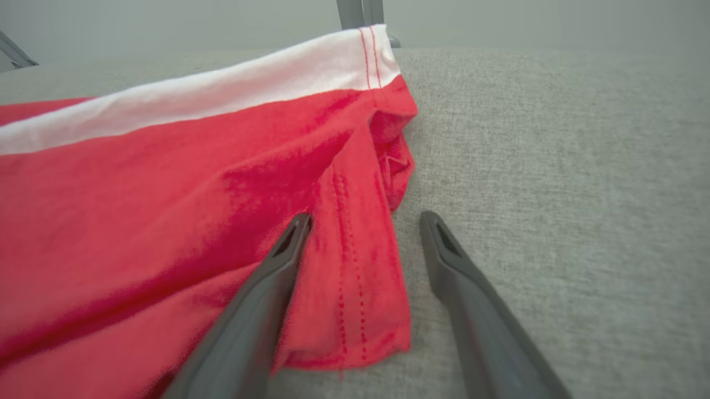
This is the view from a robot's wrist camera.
distance camera to the garment at (355, 266) ... 8.2 cm.
farther from lens, pixel (296, 271) or pixel (568, 142) ... Pixel (568, 142).
pixel (401, 225) distance from lens ... 9.6 cm.
pixel (331, 367) camera distance ... 7.5 cm.
depth at pixel (630, 367) ... 6.5 cm.
more remote of pixel (101, 117) and pixel (500, 211) ... Pixel (101, 117).
